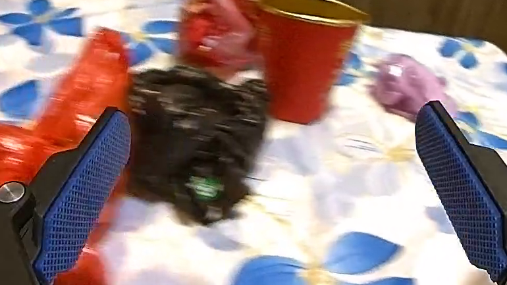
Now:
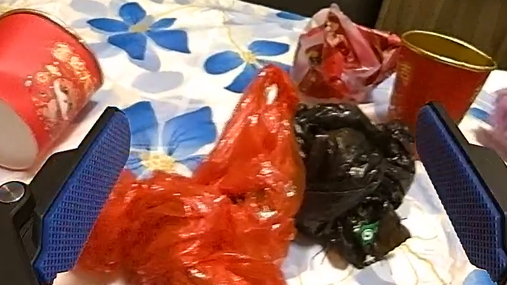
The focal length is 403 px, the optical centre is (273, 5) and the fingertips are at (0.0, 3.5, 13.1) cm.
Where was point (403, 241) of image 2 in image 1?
[245, 198]
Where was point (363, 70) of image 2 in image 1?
[235, 36]
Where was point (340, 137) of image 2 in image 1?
[170, 92]
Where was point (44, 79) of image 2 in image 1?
out of view
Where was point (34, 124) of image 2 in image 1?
out of view
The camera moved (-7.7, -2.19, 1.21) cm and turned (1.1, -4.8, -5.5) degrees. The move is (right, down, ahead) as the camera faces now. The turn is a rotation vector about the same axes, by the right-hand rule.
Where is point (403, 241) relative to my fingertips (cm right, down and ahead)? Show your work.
Same point in image 1: (245, 198)
Lens distortion: too large to triangulate
Estimated depth: about 18.0 cm
Right of the camera: about 6.9 cm
Down from the camera: about 12.6 cm
From the fingertips = (right, down, depth) - fingertips = (6.9, 12.6, 18.0) - (0.0, 3.5, 13.1) = (6.9, 9.1, 4.9) cm
Between the fingers? no
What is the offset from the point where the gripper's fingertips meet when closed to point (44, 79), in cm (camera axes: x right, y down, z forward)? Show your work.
Same point in image 1: out of view, so can't triangulate
Estimated depth: about 18.7 cm
Right of the camera: about -12.2 cm
Down from the camera: about 4.0 cm
From the fingertips = (right, down, depth) - fingertips = (-12.2, 4.0, 18.7) - (0.0, 3.5, 13.1) = (-12.2, 0.5, 5.6) cm
Between the fingers? no
